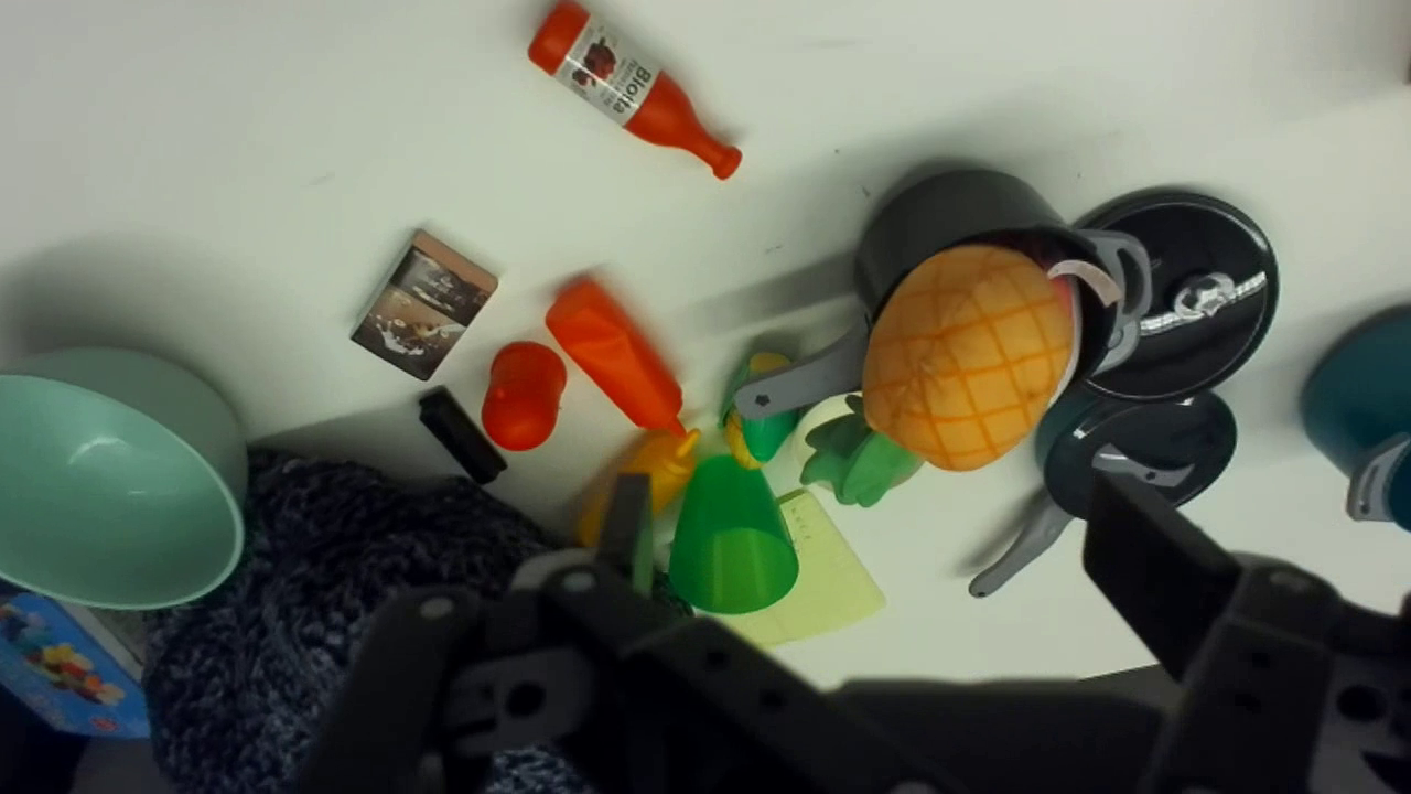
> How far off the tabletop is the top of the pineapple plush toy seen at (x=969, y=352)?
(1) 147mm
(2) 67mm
(1)
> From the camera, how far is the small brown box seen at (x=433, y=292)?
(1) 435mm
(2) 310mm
(1)
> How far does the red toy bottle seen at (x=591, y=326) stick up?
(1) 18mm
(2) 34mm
(2)
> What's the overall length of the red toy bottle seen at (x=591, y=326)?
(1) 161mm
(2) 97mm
(2)
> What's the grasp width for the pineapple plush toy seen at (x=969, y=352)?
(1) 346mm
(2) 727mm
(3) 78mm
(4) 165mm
(3)
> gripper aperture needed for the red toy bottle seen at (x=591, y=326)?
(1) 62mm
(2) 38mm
(2)
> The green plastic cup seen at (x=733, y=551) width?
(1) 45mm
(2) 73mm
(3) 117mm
(2)
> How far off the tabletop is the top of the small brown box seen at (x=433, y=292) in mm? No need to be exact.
22mm.
